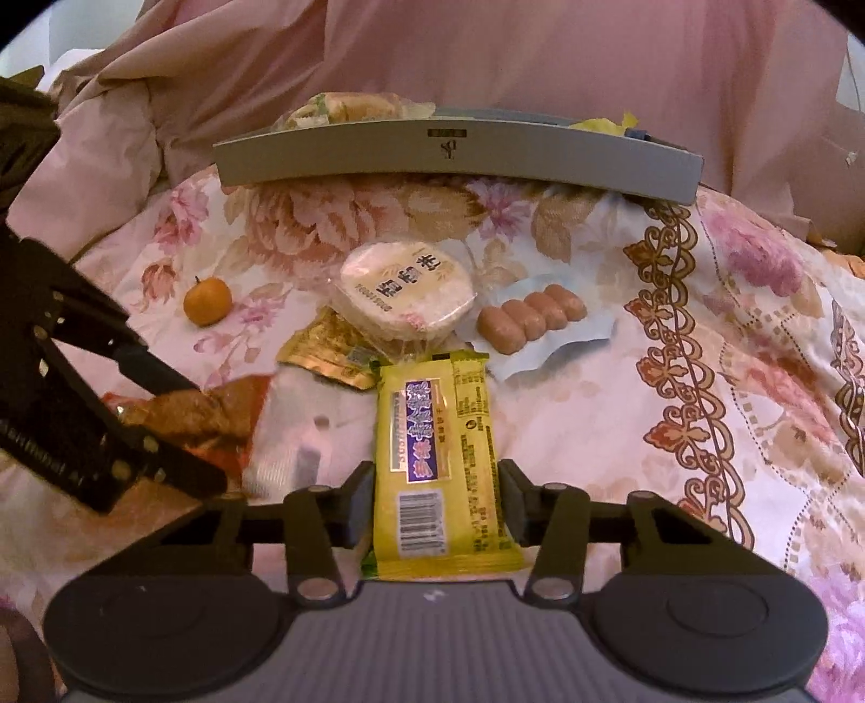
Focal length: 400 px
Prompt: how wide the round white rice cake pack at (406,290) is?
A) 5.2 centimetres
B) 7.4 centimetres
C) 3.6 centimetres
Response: B) 7.4 centimetres

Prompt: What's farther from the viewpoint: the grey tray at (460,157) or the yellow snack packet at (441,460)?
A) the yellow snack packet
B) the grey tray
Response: B) the grey tray

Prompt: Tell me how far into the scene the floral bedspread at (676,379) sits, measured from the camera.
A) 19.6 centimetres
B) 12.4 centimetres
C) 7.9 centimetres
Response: A) 19.6 centimetres

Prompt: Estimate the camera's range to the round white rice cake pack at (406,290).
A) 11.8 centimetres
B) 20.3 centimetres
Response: B) 20.3 centimetres

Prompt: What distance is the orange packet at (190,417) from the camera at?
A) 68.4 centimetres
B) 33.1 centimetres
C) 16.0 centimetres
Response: C) 16.0 centimetres

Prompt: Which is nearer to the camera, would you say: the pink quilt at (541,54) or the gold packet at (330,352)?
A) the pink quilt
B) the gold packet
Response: B) the gold packet

